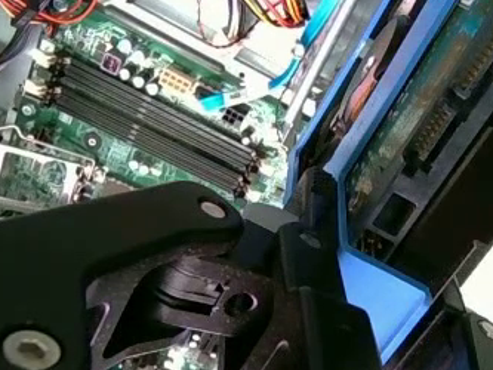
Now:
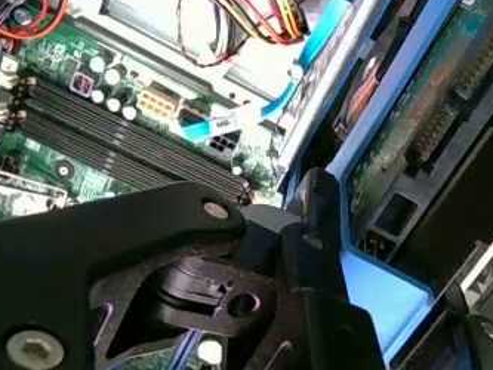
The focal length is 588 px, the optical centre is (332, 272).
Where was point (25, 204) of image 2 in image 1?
[58, 173]
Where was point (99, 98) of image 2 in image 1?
[126, 76]
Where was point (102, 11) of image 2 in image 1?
[129, 0]
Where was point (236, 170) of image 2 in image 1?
[244, 141]
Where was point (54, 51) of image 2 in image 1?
[86, 34]
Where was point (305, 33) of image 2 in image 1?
[306, 18]
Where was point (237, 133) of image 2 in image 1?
[246, 106]
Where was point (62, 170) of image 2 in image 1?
[91, 142]
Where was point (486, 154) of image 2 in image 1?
moved
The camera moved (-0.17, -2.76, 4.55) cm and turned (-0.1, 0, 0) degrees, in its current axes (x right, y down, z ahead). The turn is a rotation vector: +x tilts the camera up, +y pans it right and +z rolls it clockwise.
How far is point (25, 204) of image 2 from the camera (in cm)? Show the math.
Match in image 1: (58, 173)
Lens distortion: small
With the camera's turn undone = (58, 173) rotated by (0.1, 0, 0) degrees = (58, 172)
Shift in x = 58 - 25 = 33 px
Pixels from centre = 58 - 332 = -274 px
Depth = (focal length * move right - pixels from centre * move ahead) / shift = (588 * (-0.17) - (-274) * 4.55) / 33 = (-99.96 - (-1246.7)) / 33 = 1146.74 / 33 = 34.7 cm
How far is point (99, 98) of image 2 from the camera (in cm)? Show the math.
Match in image 1: (126, 76)
Lens distortion: small
With the camera's turn undone = (126, 76) rotated by (0.1, 0, 0) degrees = (126, 75)
Shift in x = 126 - 99 = 27 px
Pixels from centre = 126 - 332 = -206 px
Depth = (focal length * move right - pixels from centre * move ahead) / shift = (588 * (-0.17) - (-206) * 4.55) / 27 = (-99.96 - (-937.3)) / 27 = 837.34 / 27 = 31.0 cm
